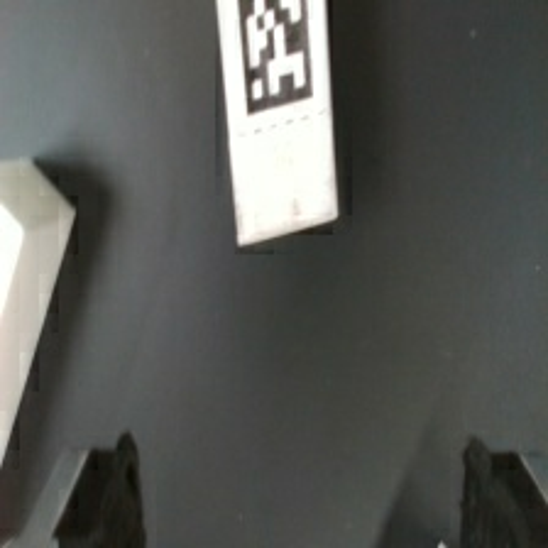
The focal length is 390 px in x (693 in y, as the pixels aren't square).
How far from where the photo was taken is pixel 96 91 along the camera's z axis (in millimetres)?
140

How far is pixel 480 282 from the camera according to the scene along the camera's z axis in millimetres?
146

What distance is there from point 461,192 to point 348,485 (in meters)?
0.077

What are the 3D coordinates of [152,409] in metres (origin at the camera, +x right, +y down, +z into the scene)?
(-0.050, 0.031, 0.154)

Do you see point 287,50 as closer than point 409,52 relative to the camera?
Yes

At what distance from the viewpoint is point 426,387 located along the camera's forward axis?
0.151 metres

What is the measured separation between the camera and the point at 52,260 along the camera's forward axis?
5.49 inches

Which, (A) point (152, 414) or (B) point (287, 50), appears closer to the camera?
(B) point (287, 50)

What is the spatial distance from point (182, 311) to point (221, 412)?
0.027 meters

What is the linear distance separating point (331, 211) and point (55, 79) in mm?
104

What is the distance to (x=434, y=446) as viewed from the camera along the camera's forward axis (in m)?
0.153

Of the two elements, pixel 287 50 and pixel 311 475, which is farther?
pixel 311 475

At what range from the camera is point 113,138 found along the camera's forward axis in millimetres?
142

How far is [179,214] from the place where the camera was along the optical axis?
14.5 cm

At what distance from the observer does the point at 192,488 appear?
0.516 ft

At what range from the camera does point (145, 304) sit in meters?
0.149

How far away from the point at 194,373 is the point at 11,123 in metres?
0.085

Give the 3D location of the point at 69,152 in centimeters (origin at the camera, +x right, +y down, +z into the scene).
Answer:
(-7.7, -2.4, 14.3)

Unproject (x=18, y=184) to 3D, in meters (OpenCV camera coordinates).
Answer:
(-0.085, -0.016, 0.127)

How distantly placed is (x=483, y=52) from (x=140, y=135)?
123 mm

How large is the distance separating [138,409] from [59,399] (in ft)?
0.102
